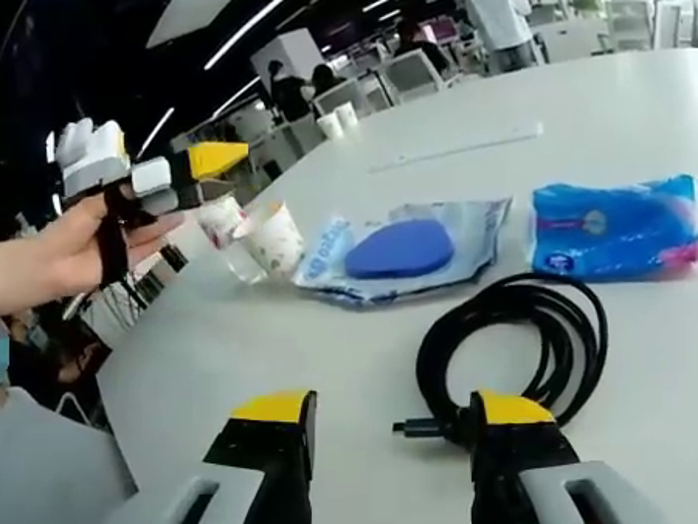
viewer distance to the spot at pixel (275, 211): 36.6 cm
estimated depth of the spot at pixel (560, 45): 191.7 cm
camera depth of the spot at pixel (217, 422): 24.7 cm
depth margin the spot at pixel (365, 62) over the spot at pixel (155, 244): 282.6 cm
the spot at pixel (259, 244) vs the spot at pixel (121, 251) nearer: the spot at pixel (121, 251)
